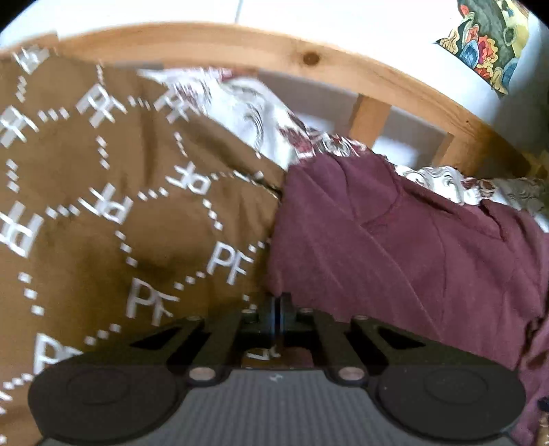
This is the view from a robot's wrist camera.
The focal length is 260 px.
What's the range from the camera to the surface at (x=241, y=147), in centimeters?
I'd say 21.1 centimeters.
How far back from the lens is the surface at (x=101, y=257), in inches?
The depth is 4.8 inches.
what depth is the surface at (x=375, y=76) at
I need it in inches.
It's 10.3 inches away.
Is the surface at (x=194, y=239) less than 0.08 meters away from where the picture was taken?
Nope.
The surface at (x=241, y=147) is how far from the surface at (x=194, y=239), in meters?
0.094 meters or so.
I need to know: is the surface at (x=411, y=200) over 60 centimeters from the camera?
Nope.
